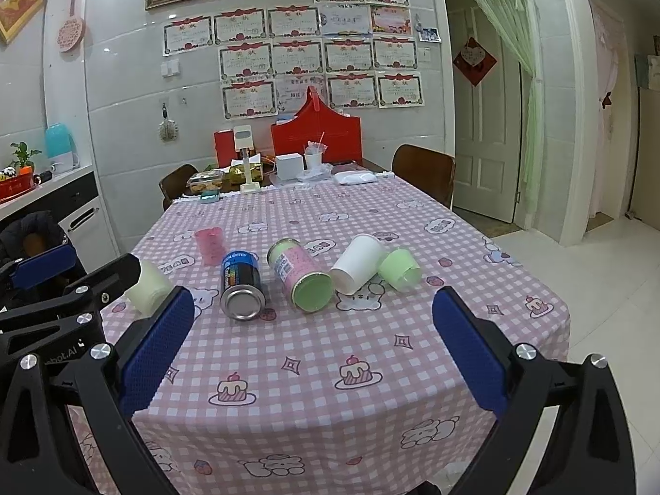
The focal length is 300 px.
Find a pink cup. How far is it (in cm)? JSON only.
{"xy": [209, 240], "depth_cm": 55.4}
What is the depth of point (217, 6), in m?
1.252
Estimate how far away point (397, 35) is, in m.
1.430
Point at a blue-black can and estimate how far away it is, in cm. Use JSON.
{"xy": [241, 301], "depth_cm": 39.3}
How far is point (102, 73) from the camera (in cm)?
125.2
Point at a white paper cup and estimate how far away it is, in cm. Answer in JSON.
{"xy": [360, 260], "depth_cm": 45.1}
